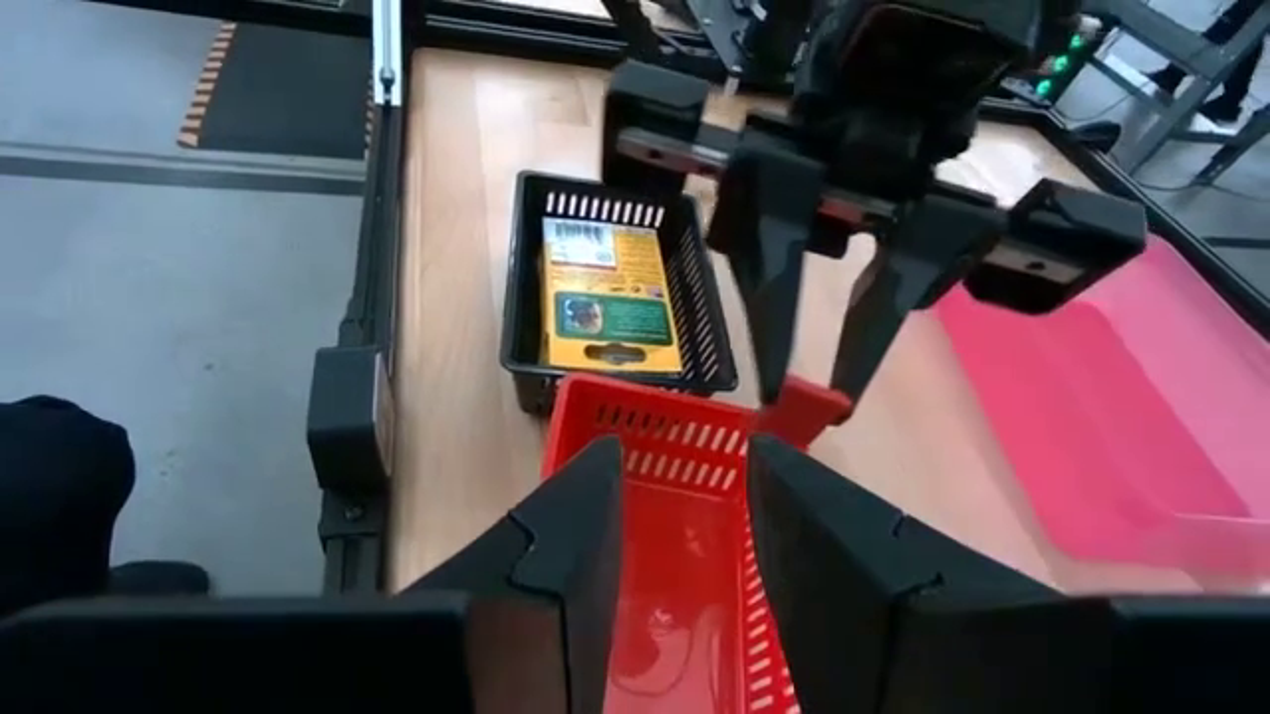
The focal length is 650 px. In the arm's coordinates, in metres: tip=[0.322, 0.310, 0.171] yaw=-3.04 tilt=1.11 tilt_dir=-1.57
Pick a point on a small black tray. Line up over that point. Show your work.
Small black tray: pixel (558, 197)
Where the gripper would land: below the picture
Offset right in the picture ≈ -0.030 m
Offset up in the picture ≈ 0.274 m
Picture right, in the arm's axes = (cos(yaw), sin(yaw)) = (cos(-3.04), sin(-3.04)) = (-0.995, -0.101)
Picture up, in the arm's axes = (-sin(yaw), cos(yaw)) = (0.101, -0.995)
Move = offset right × picture right + offset up × picture up = -0.030 × (-0.995, -0.101) + 0.274 × (0.101, -0.995) = (0.058, -0.270) m
New position = tip + move = (0.322, 0.310) + (0.058, -0.270) = (0.380, 0.040) m
Length of the move = √(0.058² + (-0.270)²) = 0.276 m
Lined up before moving (within 0.02 m)? 0.276 ≥ 0.02, so no
